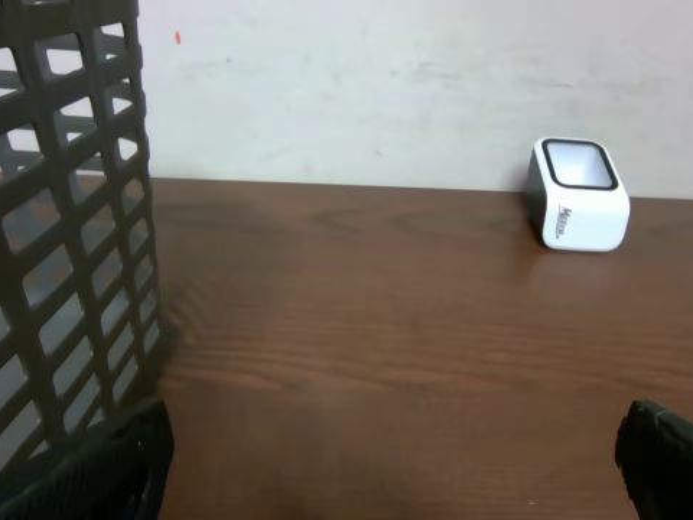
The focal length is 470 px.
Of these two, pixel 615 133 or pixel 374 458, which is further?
pixel 615 133

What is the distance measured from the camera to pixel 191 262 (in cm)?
45.5

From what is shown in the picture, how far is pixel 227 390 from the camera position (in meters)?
0.323

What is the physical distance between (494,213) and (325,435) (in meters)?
0.368

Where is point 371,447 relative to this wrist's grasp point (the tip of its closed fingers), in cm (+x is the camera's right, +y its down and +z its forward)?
(0.8, 8.0, 19.0)

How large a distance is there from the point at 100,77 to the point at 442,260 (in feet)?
1.103

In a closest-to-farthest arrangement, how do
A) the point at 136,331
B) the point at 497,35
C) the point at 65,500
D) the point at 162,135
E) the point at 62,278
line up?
the point at 65,500 → the point at 62,278 → the point at 136,331 → the point at 497,35 → the point at 162,135

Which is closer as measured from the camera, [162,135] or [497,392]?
[497,392]

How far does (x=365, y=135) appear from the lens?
58.4 cm

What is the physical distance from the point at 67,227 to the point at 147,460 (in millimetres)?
132

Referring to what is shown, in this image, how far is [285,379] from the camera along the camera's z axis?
1.086ft

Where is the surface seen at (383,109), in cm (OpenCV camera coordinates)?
(4.6, -18.3, 56.7)

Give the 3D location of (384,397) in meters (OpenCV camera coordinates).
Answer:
(0.027, 0.093, 0.316)

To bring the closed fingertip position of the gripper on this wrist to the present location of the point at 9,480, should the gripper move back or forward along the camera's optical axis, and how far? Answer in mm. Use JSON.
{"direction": "back", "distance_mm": 26}

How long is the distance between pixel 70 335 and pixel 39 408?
29 mm

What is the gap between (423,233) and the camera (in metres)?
0.509

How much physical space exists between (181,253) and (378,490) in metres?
0.303

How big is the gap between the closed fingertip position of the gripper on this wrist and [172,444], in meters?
0.045

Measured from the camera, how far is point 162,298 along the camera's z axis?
1.343 feet

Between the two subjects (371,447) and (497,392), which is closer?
(371,447)

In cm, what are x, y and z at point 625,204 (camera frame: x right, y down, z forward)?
(28.3, -5.7, 44.8)

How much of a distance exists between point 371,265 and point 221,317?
14.8cm

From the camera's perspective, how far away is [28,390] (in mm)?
182

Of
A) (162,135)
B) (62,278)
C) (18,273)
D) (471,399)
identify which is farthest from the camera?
(162,135)

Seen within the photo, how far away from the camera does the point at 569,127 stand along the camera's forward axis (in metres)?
0.563

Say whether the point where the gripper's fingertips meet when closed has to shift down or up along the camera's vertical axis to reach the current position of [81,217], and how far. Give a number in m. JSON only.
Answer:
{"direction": "up", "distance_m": 0.051}

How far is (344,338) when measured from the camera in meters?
0.367
